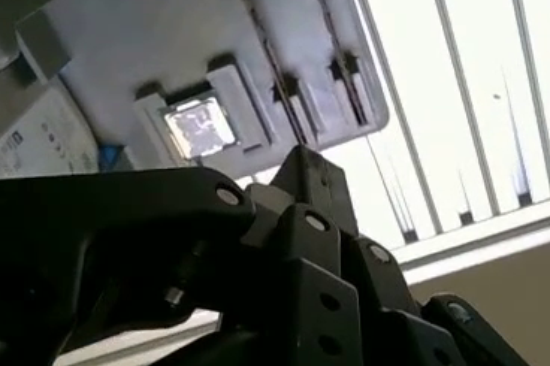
How broad is the small square silver CPU chip at (199, 126)? (Unit: inches)
1.4 inches
The small square silver CPU chip at (199, 126) is how far from the camera? (Unit: inches)
13.5 inches
